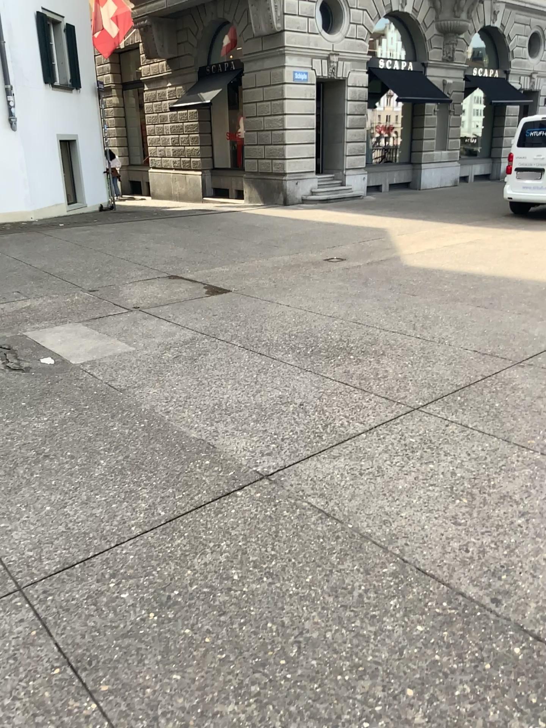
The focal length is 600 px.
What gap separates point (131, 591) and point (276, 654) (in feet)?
1.87

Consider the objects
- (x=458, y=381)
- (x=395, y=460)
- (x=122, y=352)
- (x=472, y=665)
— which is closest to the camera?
(x=472, y=665)

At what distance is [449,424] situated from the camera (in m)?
3.17

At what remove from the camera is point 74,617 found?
1.97 meters

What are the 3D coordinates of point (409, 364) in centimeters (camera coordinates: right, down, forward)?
(92, 5, 402)

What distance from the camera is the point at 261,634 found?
1872 mm

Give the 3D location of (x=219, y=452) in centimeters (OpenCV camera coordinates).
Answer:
(-26, 48, 300)

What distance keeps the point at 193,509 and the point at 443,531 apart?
101 centimetres

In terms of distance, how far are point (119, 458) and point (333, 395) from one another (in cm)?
130

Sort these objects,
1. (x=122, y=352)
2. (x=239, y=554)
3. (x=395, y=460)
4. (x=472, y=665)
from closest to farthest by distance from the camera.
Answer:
(x=472, y=665) < (x=239, y=554) < (x=395, y=460) < (x=122, y=352)

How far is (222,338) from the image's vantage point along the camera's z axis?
4.75m

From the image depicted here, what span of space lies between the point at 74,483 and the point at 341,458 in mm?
1248

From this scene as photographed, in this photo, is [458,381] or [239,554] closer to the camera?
[239,554]

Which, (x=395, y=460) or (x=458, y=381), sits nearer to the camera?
(x=395, y=460)

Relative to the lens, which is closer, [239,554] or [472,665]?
[472,665]

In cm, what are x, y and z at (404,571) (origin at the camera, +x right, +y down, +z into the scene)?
(46, 75, 211)

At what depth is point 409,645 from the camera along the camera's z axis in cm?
180

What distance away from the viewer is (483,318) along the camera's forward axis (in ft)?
16.0

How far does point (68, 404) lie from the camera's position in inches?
144

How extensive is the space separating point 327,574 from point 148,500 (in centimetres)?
89

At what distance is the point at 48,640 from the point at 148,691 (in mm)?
399

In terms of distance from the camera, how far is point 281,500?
2570mm

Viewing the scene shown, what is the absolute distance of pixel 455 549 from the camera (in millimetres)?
2209
